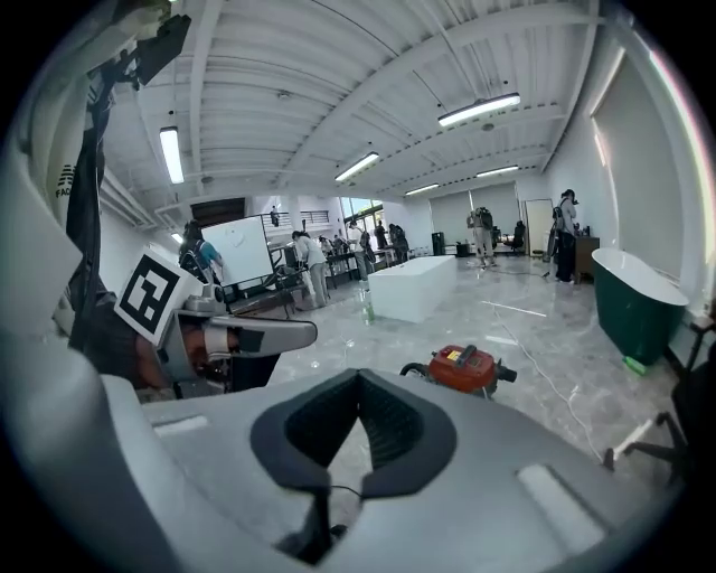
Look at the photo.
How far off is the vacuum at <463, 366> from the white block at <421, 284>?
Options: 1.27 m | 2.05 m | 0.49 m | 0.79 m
1.27 m
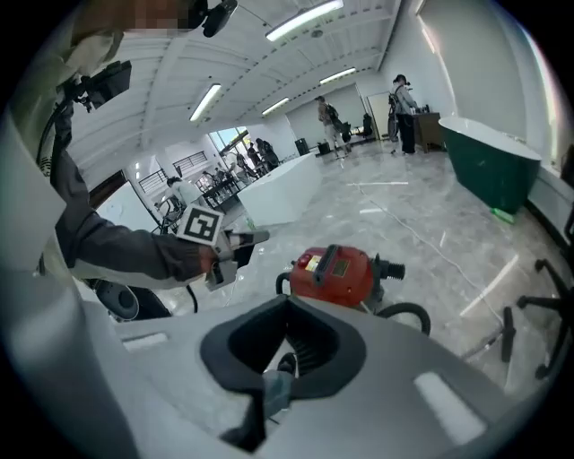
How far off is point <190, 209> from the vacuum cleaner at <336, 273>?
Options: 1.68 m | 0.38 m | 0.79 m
0.38 m
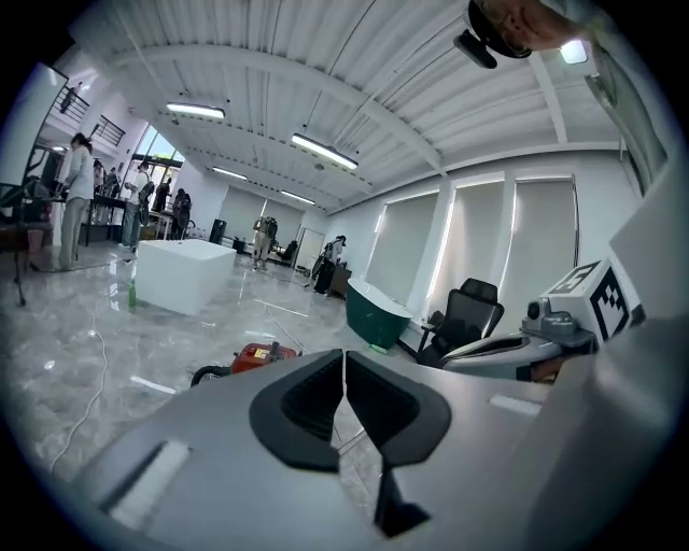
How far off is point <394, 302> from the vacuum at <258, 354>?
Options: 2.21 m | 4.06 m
2.21 m
